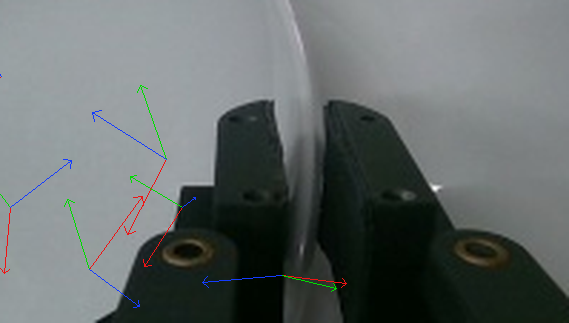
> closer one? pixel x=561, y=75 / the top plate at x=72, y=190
pixel x=561, y=75
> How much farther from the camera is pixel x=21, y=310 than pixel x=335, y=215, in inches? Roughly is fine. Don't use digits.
three inches
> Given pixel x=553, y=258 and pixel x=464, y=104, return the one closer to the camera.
pixel x=553, y=258
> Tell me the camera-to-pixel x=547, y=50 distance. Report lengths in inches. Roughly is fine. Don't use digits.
four inches
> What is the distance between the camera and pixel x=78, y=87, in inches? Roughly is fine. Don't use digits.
seven inches
